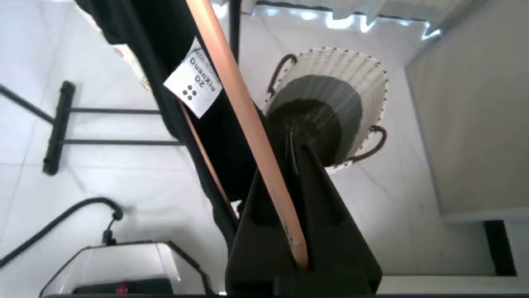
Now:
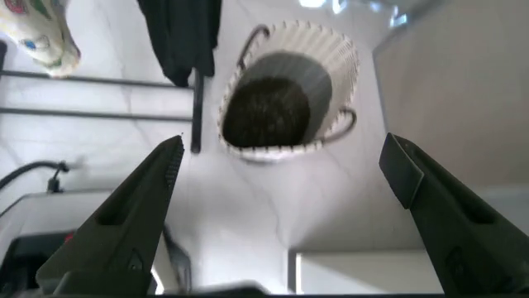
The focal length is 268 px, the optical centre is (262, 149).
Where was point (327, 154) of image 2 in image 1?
[362, 173]
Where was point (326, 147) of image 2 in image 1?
[360, 166]
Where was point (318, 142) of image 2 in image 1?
[349, 162]
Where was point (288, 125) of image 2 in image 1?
[321, 145]
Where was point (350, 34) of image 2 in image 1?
[379, 52]
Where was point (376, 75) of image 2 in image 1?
[410, 91]
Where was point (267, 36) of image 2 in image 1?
[295, 63]
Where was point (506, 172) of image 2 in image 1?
out of view
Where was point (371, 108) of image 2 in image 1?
[407, 124]
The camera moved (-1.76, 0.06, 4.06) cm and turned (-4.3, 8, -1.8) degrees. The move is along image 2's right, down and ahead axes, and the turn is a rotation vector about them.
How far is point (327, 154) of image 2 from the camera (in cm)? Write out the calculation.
Same point in image 1: (362, 173)
Lens distortion: small
Corrected for the turn = (362, 173) rotated by (4.3, -8, 1.8) degrees = (320, 155)
Disparity in x = 320 − 327 = -7 px, too small to triangulate
Estimated depth ≈ 122.2 cm
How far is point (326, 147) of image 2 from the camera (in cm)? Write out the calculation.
Same point in image 1: (360, 166)
Lens distortion: small
Corrected for the turn = (360, 166) rotated by (4.3, -8, 1.8) degrees = (319, 148)
Disparity in x = 319 − 326 = -7 px, too small to triangulate
Estimated depth ≈ 122.8 cm
